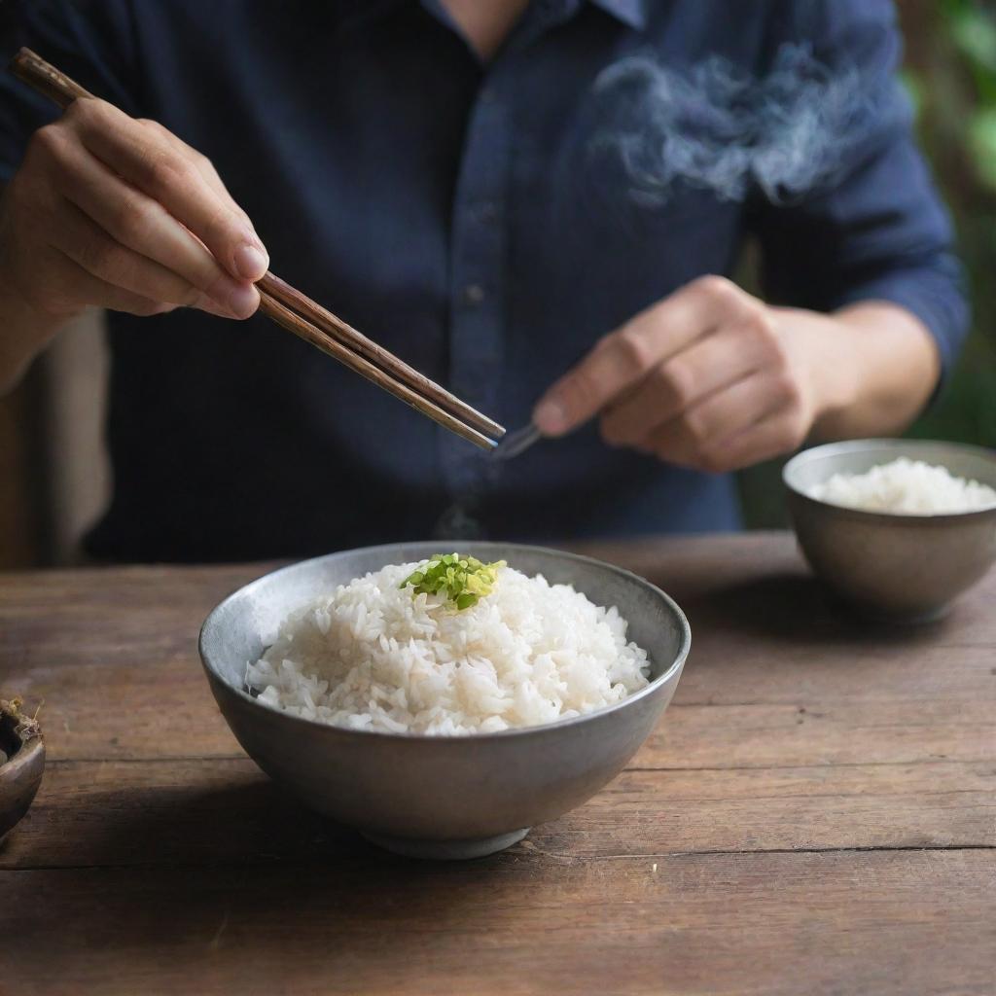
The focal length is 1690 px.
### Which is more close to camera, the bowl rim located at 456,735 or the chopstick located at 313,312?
The bowl rim.

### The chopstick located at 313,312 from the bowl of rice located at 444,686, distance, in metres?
0.172 metres.

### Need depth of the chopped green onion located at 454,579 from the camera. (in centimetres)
57.0 centimetres.

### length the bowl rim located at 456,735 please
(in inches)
5.9 inches.

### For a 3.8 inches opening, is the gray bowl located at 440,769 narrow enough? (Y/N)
N.

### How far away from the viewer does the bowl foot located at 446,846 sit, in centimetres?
55.1 centimetres.

